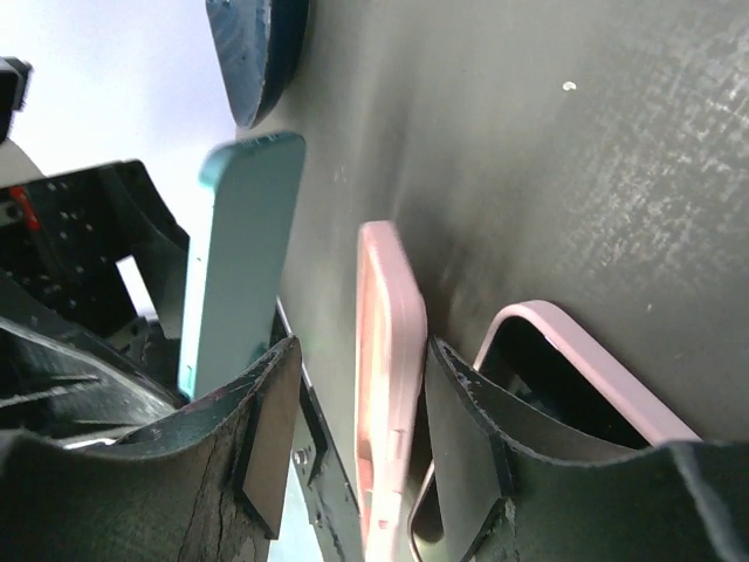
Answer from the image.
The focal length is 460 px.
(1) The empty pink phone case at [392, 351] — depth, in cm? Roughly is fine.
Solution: 13
